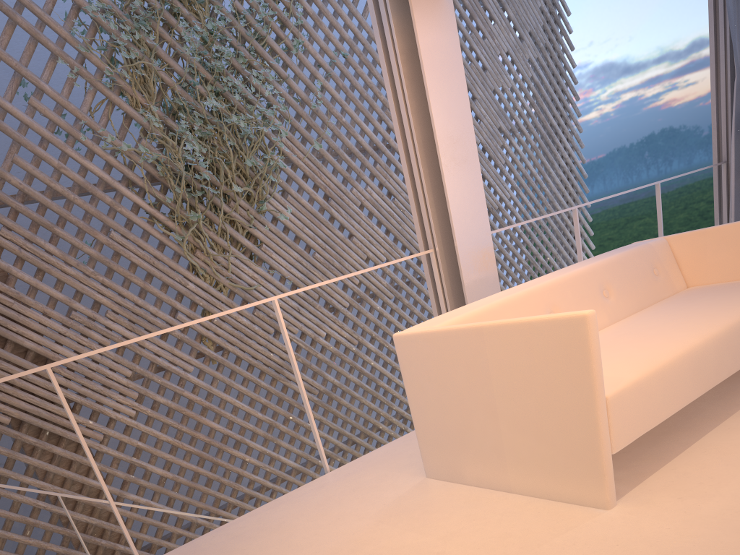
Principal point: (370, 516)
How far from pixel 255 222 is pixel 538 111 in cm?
278

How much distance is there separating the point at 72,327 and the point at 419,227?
1.56 m

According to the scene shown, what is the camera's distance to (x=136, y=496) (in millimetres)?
2751

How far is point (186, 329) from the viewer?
113 inches

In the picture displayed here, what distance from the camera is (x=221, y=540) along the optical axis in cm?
143

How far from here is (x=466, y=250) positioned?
5.69 feet

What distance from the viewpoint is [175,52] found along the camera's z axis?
2.60 metres

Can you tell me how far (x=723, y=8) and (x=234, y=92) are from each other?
2.16 metres

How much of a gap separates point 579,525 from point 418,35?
135cm

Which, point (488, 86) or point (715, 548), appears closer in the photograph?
point (715, 548)

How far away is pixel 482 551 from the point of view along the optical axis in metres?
1.05

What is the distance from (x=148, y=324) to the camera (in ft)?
8.81

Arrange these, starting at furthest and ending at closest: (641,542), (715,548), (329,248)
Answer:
(329,248) → (641,542) → (715,548)

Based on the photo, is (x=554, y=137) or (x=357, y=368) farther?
(x=554, y=137)

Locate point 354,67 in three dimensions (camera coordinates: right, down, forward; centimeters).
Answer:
(-9, -248, 328)

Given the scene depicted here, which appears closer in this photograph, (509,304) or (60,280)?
(509,304)

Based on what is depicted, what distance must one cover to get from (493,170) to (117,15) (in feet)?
8.48

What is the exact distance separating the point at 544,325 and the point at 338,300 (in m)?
2.61

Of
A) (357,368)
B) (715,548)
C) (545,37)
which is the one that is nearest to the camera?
(715,548)

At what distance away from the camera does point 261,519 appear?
4.88ft

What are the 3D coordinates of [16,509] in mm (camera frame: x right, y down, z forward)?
(-1471, -31, 2477)

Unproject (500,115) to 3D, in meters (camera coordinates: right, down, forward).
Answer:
(0.91, -2.79, 4.13)

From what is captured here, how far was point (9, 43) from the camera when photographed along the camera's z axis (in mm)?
3373
